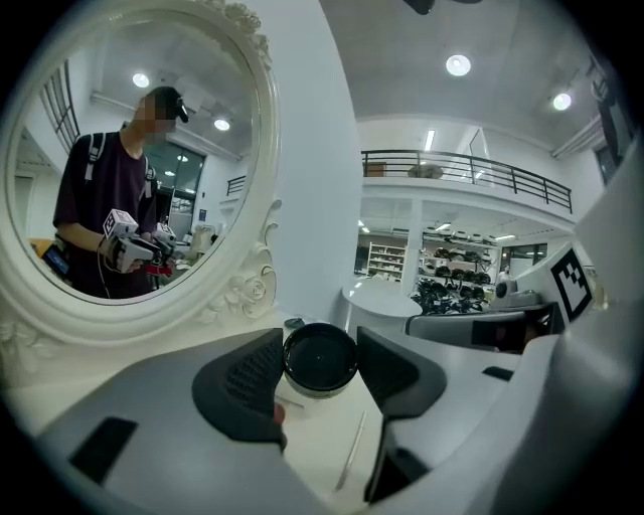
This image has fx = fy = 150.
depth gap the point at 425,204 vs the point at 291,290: 2.64 m
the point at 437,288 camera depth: 3.00 m
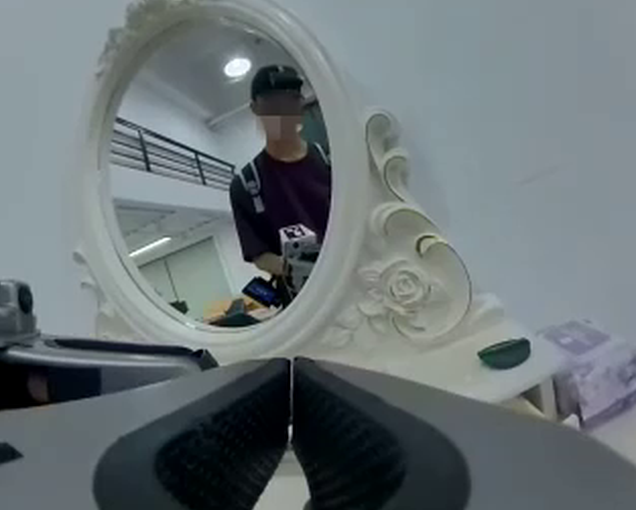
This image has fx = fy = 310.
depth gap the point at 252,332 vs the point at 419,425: 0.38 m
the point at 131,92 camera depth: 0.50 m
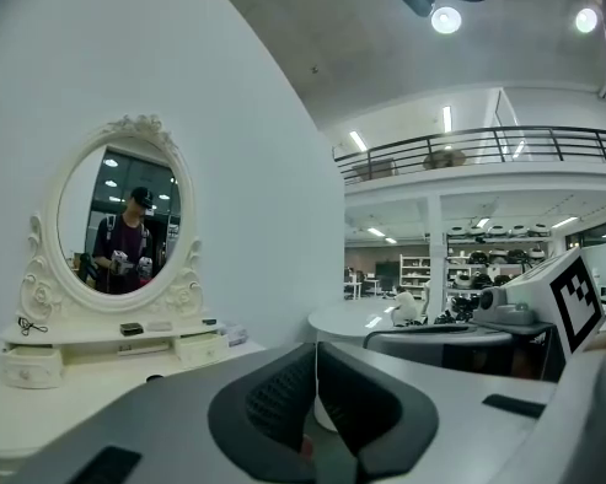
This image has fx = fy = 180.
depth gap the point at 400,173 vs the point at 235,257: 2.71 m
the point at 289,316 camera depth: 1.18 m
